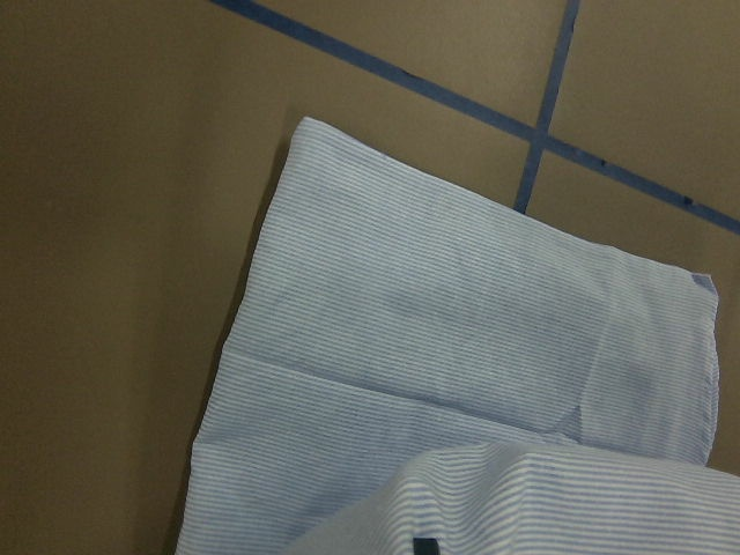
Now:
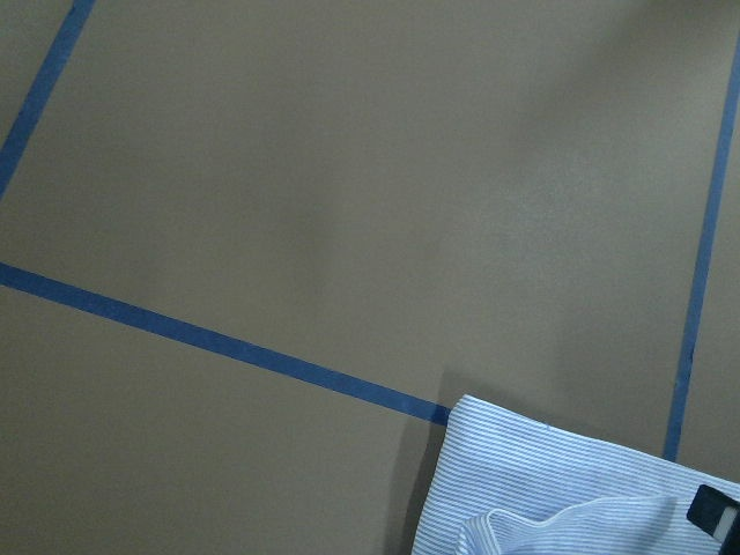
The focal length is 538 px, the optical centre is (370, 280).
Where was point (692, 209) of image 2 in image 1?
out of view
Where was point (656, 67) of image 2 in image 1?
out of view
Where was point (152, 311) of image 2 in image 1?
out of view
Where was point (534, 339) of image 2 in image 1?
out of view
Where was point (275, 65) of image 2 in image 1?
out of view
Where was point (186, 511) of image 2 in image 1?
[85, 99]
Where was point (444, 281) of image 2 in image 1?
out of view
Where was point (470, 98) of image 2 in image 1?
out of view
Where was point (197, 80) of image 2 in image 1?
out of view
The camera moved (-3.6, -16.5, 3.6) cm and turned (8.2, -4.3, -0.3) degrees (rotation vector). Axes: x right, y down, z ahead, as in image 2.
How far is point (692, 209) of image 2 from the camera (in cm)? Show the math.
Same point in image 1: out of view, so can't triangulate
Estimated depth: about 34.6 cm
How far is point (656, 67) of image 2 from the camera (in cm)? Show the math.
Same point in image 1: out of view, so can't triangulate
Estimated depth: about 35.7 cm
